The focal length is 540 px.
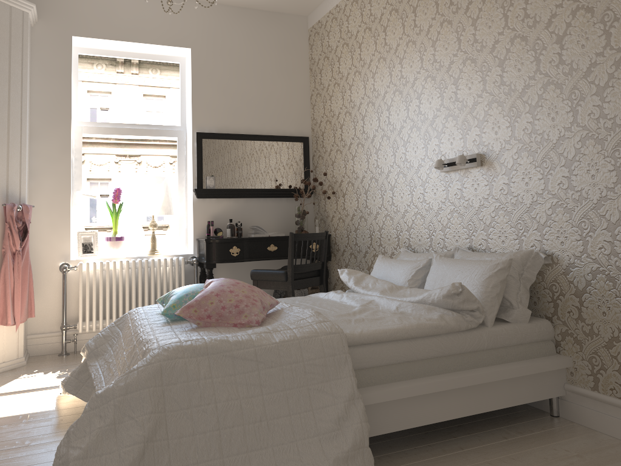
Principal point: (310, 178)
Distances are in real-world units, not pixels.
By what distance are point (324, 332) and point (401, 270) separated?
118 centimetres

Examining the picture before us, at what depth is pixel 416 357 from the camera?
218 cm

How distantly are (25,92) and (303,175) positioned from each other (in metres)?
2.36

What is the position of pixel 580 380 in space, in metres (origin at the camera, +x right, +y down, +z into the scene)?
(1.19, 0.88, 2.35)

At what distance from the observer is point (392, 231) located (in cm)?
376

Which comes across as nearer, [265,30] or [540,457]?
[540,457]

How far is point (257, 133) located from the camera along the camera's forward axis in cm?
485

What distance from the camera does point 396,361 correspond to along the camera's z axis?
214 cm

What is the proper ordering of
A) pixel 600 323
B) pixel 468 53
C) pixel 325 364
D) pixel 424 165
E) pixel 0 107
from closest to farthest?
1. pixel 325 364
2. pixel 600 323
3. pixel 468 53
4. pixel 424 165
5. pixel 0 107

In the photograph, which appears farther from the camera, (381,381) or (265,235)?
(265,235)

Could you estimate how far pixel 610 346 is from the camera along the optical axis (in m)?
2.22

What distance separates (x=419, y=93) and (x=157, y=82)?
8.20 feet

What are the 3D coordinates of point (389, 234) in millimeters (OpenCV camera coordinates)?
(557, 393, 3798)

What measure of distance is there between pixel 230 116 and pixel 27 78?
5.28ft

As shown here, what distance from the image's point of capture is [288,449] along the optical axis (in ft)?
5.71

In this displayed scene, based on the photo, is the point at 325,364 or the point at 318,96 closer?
the point at 325,364

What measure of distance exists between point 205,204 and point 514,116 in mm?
2759

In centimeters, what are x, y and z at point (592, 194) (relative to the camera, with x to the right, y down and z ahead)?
(121, 7, 230)

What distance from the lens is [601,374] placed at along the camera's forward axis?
226 cm

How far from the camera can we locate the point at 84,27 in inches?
171

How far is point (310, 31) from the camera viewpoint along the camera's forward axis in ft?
16.7

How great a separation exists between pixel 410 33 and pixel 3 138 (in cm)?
286

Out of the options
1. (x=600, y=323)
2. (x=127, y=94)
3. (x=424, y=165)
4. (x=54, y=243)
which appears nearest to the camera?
(x=600, y=323)
